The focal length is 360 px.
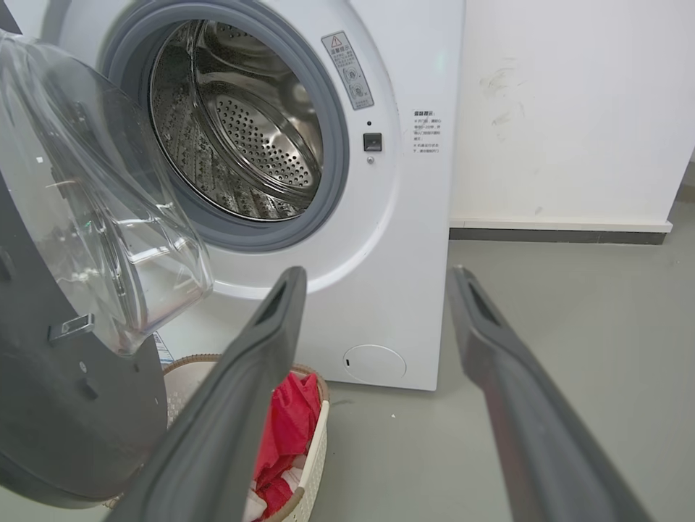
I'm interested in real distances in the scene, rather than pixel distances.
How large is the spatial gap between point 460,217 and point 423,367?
0.600 metres

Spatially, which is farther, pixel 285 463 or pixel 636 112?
pixel 636 112

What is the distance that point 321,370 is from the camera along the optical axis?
685 mm

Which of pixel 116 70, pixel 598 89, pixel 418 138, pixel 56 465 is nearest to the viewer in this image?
pixel 56 465

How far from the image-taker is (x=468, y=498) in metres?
0.533

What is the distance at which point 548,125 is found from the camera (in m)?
0.904

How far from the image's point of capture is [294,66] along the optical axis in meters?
0.403

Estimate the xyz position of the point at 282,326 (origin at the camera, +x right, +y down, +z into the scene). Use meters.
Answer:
(-0.016, 0.016, 0.091)

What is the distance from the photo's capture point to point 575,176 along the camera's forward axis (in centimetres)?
95.7

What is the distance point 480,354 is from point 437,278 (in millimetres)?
435

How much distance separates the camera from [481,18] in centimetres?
81.1

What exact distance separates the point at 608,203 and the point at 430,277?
81.6 centimetres

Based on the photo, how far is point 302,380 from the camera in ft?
1.880

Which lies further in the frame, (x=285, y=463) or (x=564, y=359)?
(x=564, y=359)

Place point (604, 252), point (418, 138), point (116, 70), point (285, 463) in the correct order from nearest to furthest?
point (418, 138) < point (116, 70) < point (285, 463) < point (604, 252)

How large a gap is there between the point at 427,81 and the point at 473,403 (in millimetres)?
567

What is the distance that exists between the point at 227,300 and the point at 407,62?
46.3 centimetres

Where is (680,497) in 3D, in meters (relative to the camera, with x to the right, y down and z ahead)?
(0.503, 0.360, 0.485)

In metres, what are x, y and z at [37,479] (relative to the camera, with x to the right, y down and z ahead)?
(-0.162, 0.114, 0.187)

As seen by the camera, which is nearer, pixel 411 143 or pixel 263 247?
pixel 411 143

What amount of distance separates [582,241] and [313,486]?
1027 mm

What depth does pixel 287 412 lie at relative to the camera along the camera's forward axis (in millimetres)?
537

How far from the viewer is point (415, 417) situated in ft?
2.137
